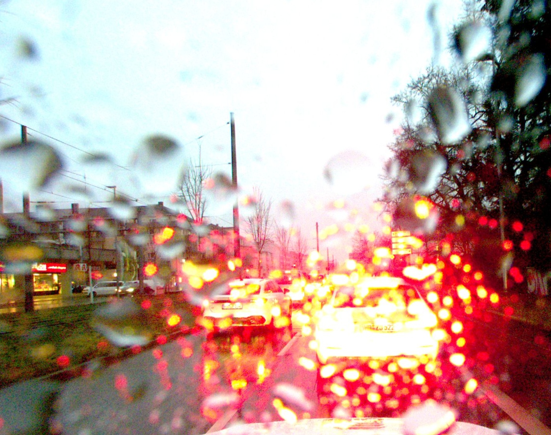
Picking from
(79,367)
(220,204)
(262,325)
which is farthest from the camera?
(220,204)

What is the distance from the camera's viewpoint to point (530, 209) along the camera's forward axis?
11.1 meters

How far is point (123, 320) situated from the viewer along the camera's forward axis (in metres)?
14.2

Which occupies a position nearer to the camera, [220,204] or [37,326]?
[37,326]

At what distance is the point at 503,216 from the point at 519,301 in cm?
563

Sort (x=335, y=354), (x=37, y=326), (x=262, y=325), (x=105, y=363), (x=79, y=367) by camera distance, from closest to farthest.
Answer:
(x=335, y=354)
(x=79, y=367)
(x=105, y=363)
(x=262, y=325)
(x=37, y=326)

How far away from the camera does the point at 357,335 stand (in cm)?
498

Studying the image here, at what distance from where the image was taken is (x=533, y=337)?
23.3 ft

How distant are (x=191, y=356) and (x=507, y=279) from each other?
10193 millimetres

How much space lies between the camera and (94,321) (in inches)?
576

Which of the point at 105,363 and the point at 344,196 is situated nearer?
the point at 105,363

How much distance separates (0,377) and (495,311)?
11.9m

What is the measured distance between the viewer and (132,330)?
10.2m

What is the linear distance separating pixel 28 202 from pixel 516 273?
24381 millimetres

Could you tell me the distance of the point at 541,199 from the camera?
8394mm

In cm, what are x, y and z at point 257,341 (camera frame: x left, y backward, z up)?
(42, -971, -309)

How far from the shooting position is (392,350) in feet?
15.8

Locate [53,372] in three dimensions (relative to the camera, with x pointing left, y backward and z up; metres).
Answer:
(3.29, -6.34, -2.35)

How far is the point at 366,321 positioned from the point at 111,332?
26.3ft

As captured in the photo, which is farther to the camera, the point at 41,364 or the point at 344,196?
the point at 344,196

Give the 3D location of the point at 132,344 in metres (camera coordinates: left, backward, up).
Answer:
(2.85, -8.33, -2.60)

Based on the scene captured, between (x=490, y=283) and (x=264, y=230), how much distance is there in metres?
14.0

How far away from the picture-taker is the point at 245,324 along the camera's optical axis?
982cm
